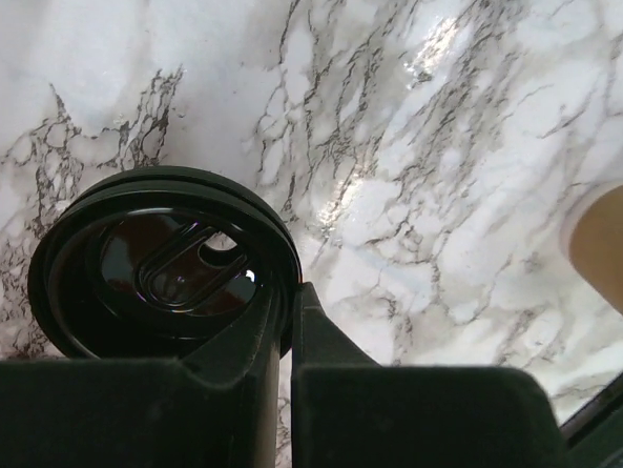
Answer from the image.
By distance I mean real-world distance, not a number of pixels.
The estimated distance from the spot at pixel column 564, row 301 to the spot at pixel column 272, row 115 is 23.3 cm.
Comparing the spot at pixel column 234, row 307 with the spot at pixel column 257, row 208, the nearer to the camera is the spot at pixel column 257, row 208.
Measured from the camera, the spot at pixel column 272, row 115 is 20.4 cm away.
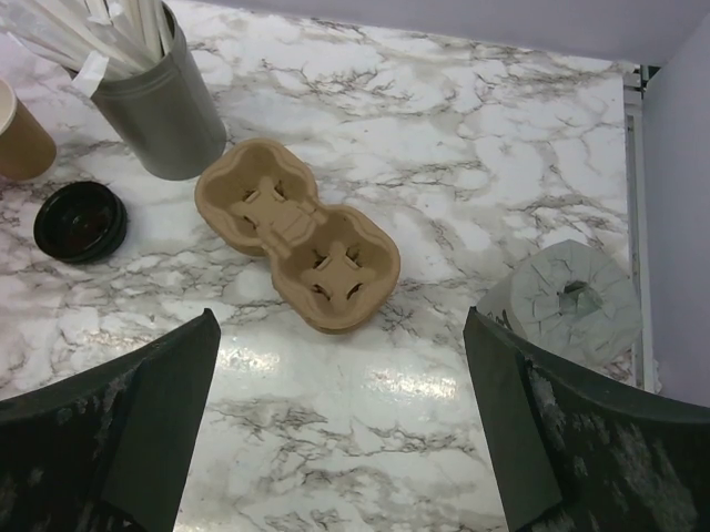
The estimated distance from the spot at pixel column 73, row 65 to the spot at pixel column 517, row 53 is 50.6 cm.
Comparing the spot at pixel column 517, row 53 with the spot at pixel column 589, row 490, the nearer to the camera is the spot at pixel column 589, row 490.
Measured from the camera, the spot at pixel column 243, row 145 is 43.8 cm away.
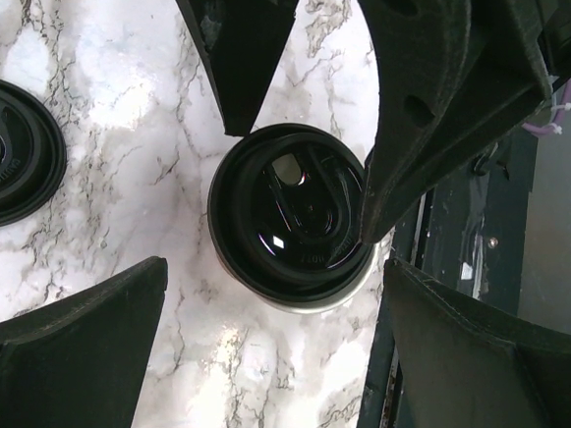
The estimated distance from the spot at pixel column 145, row 150 to the spot at pixel column 364, row 202 is 18.2 cm.
Comparing the spot at pixel column 147, row 198 with the spot at pixel column 364, row 202, the nearer to the camera is the spot at pixel column 364, row 202.
Measured from the camera, the spot at pixel column 187, row 34 is 28.7 cm away.
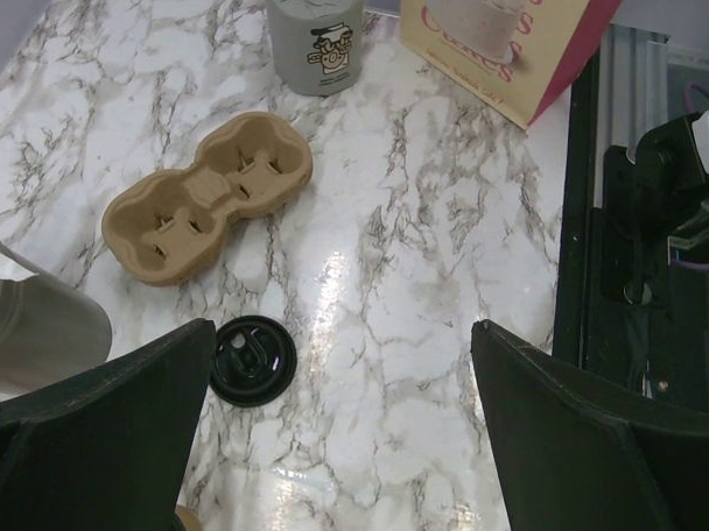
The estimated distance from the spot at pixel column 690, row 420 to the spot at pixel column 16, row 459 is 10.1 cm.
Comparing the spot at pixel column 391, row 254 with the spot at pixel column 506, row 443, the nearer to the camera is the spot at pixel column 506, row 443.
Measured from the camera, the spot at pixel column 563, row 203 is 53.0 cm away.
